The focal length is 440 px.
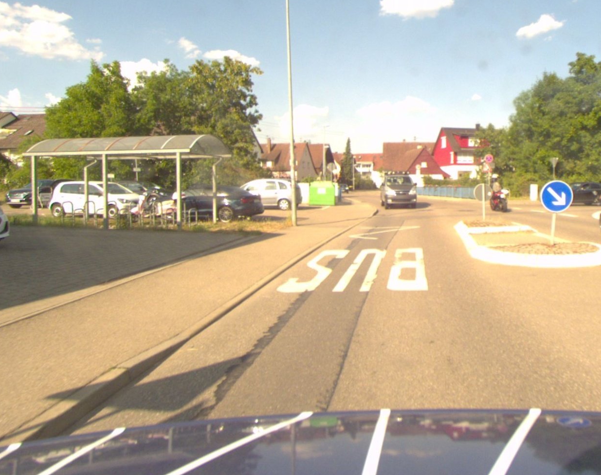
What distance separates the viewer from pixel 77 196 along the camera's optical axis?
19379 millimetres

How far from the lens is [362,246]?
11.8 meters

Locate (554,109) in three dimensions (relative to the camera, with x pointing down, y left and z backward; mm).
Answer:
(-10370, -20865, -32158)

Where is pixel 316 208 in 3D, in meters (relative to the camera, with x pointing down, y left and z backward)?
(-1.73, -1.15, -25.41)

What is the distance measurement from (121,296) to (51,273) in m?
2.12

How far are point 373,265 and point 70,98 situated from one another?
115 feet

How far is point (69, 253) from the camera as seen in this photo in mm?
10490

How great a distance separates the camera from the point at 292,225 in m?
15.7

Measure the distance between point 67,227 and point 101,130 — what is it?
72.2 ft

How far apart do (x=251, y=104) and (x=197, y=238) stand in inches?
1067

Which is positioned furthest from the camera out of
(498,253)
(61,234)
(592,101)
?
(592,101)

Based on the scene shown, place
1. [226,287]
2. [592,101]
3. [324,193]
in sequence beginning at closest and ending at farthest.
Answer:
1. [226,287]
2. [324,193]
3. [592,101]

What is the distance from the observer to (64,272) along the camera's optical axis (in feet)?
28.5

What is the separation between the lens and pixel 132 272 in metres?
8.91

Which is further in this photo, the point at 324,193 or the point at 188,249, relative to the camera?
the point at 324,193

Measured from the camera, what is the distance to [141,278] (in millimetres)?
8532

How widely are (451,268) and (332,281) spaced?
236 cm

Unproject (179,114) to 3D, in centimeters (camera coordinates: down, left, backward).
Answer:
(-987, 905, -3665)

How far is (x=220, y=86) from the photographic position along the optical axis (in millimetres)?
35961

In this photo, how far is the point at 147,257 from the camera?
1023 centimetres

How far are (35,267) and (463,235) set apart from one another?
960 cm

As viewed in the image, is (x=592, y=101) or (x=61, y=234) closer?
(x=61, y=234)

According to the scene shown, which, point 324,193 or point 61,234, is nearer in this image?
point 61,234
